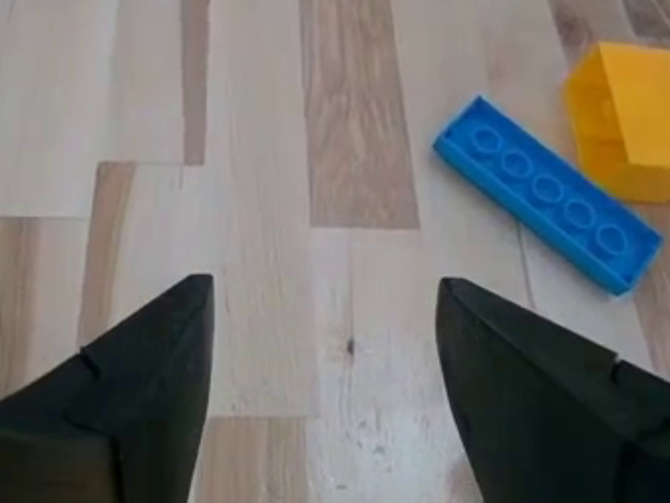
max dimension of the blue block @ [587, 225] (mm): 97
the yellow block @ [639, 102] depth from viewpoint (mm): 274
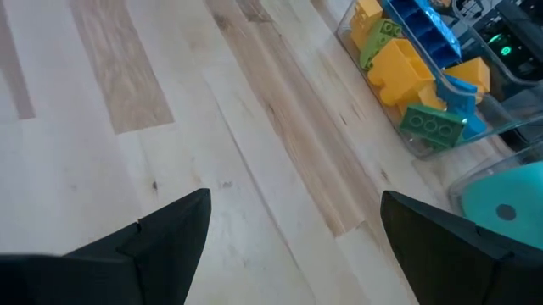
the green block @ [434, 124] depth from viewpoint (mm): 315
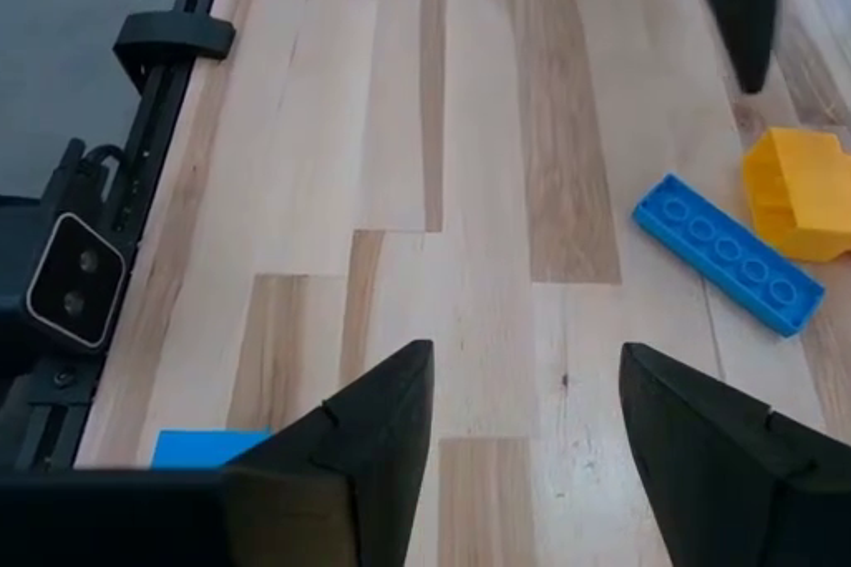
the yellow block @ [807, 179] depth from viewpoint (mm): 272
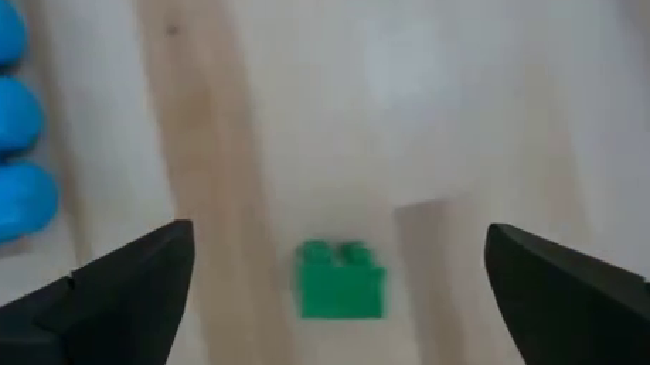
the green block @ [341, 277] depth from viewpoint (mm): 168
